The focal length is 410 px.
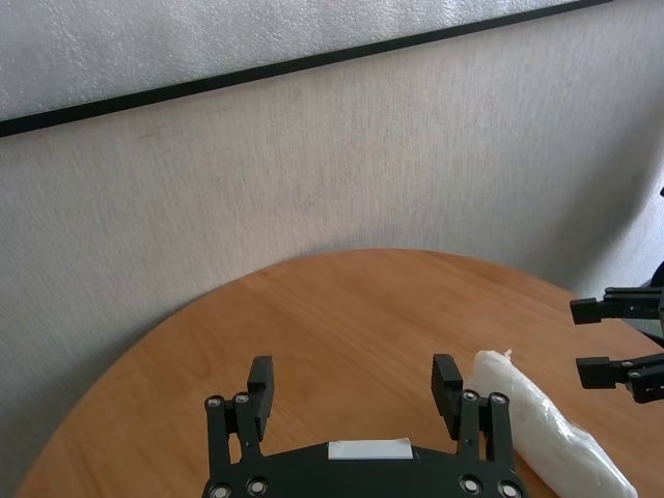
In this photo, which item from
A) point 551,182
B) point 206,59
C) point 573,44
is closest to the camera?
point 206,59

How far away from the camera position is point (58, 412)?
0.491 metres

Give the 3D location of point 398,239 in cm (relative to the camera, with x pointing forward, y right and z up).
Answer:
(65.8, 11.6, 2.3)

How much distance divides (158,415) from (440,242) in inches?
20.52

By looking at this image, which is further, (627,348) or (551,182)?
(551,182)

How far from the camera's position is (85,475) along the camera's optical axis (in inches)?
13.34

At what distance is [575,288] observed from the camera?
1.152 meters

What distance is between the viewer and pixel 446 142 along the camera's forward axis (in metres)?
0.605

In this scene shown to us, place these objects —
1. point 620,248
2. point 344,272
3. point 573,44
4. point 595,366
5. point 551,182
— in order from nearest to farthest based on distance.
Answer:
point 595,366
point 344,272
point 573,44
point 551,182
point 620,248

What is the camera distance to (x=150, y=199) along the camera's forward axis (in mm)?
425

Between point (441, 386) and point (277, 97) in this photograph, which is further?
point (277, 97)

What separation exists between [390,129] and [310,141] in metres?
0.120

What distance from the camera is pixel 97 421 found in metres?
0.379

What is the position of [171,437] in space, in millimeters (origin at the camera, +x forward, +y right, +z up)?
(361, -139, -164)

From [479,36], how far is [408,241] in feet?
1.011

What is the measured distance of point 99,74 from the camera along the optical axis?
1.089 feet

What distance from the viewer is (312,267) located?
537 mm

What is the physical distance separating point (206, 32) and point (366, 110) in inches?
8.54

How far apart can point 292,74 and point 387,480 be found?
420mm

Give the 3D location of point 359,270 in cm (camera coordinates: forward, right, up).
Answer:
(52.2, 4.1, -2.2)

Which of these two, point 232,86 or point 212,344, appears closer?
point 232,86

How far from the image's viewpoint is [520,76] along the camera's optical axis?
0.615 meters

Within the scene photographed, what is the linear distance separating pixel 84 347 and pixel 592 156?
38.04 inches
